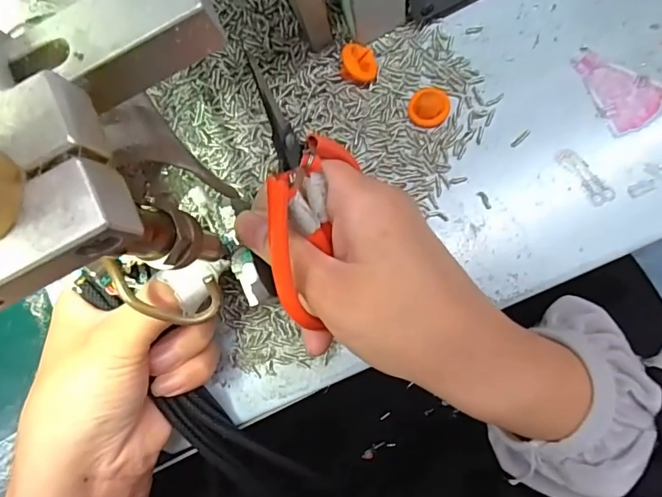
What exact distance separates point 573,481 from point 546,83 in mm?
177

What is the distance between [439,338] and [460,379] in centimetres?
1.7

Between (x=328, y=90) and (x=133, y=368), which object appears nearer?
(x=133, y=368)

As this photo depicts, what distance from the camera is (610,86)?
22.7cm

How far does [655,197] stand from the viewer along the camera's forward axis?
0.718 ft

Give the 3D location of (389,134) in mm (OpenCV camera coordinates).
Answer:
(30, -58, 240)

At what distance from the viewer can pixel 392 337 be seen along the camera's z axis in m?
0.170

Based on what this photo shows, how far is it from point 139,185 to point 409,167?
0.425 ft

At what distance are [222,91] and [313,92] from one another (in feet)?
0.162

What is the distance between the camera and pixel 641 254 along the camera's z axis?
0.450 m

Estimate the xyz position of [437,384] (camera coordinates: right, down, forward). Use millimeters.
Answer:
(38, 49, 170)

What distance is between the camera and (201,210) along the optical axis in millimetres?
199

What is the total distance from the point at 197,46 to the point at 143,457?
16.7 centimetres

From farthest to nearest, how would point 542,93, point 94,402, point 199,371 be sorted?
point 542,93
point 199,371
point 94,402

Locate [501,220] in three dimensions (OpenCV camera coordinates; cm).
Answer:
(8.2, -1.4, 23.0)

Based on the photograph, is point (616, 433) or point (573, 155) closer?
point (616, 433)

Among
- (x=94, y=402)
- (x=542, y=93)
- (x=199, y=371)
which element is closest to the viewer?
(x=94, y=402)

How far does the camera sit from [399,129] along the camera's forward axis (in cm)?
23.9

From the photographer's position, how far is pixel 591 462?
17.9 cm

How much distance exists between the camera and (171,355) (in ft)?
0.665

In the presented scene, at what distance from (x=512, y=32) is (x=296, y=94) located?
112 mm

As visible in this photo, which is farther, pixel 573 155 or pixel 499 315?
pixel 573 155

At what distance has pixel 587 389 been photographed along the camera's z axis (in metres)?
0.181
